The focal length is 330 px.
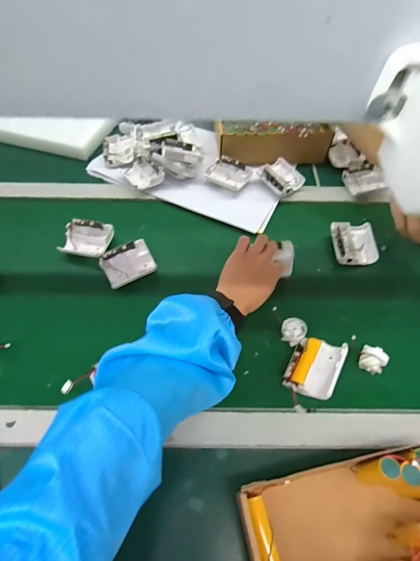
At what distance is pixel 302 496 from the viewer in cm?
39.9

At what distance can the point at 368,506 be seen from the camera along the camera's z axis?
377 millimetres

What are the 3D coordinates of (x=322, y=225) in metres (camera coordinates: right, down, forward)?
(0.221, -0.108, 0.644)

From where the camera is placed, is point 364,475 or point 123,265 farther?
point 123,265

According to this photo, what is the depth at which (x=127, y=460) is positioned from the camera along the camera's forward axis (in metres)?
0.255

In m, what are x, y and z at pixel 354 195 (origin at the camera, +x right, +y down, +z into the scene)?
(0.290, -0.170, 0.658)

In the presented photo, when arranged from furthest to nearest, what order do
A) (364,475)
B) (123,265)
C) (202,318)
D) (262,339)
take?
(123,265) → (262,339) → (364,475) → (202,318)

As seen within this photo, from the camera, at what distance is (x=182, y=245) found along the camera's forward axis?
0.620m

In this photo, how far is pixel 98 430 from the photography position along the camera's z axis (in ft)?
0.820

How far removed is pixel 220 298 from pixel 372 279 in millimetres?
317

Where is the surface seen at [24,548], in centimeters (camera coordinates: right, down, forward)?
(-11.3, 16.3, 19.9)

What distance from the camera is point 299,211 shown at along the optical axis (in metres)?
0.658

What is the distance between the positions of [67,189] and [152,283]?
0.328 metres

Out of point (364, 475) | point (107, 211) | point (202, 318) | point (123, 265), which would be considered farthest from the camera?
point (107, 211)

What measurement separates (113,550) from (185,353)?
0.160m

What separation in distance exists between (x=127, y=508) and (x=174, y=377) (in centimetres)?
10.7

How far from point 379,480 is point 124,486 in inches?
12.17

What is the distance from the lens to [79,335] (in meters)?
0.492

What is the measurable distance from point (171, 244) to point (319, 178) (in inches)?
13.54

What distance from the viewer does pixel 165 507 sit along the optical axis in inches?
16.28

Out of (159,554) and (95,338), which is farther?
(95,338)

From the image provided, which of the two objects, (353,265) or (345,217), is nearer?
(353,265)

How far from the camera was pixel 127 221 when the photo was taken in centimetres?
63.4
